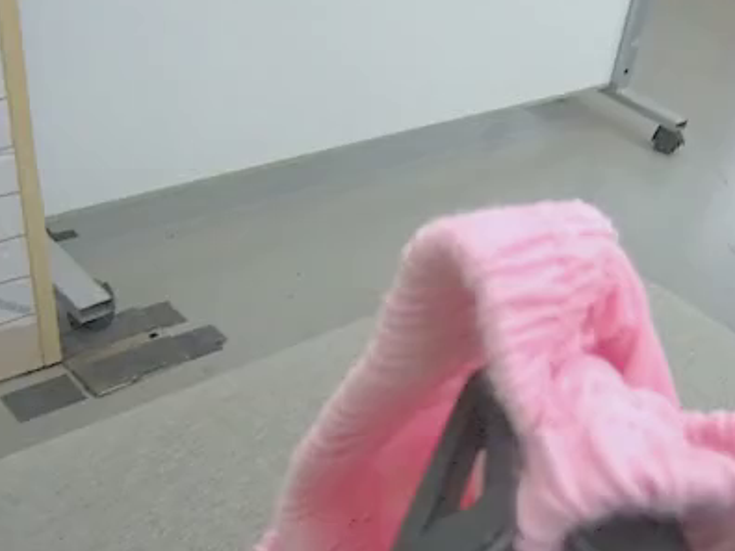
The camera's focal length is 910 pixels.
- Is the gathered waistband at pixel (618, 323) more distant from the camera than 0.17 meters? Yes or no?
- No.
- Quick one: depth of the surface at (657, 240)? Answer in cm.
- Approx. 150.5 centimeters.
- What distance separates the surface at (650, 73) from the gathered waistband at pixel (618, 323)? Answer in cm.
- Approx. 218.9 centimeters.
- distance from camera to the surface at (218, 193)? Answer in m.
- Approx. 1.432 meters.
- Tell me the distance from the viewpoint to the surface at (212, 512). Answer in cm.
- Approx. 48.5 centimeters.
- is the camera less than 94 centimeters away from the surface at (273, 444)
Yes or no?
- Yes.
